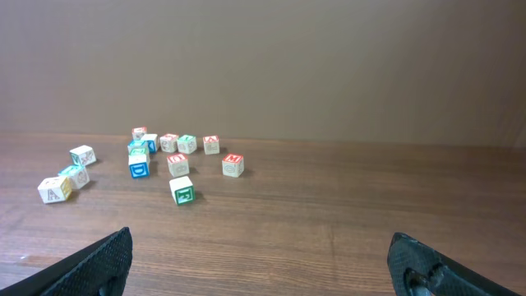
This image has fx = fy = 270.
The side of the gripper that the arch-letter cube at pixel (182, 186) is on is the left.
The arch-letter cube at pixel (182, 186) is at a depth of 0.41 m.
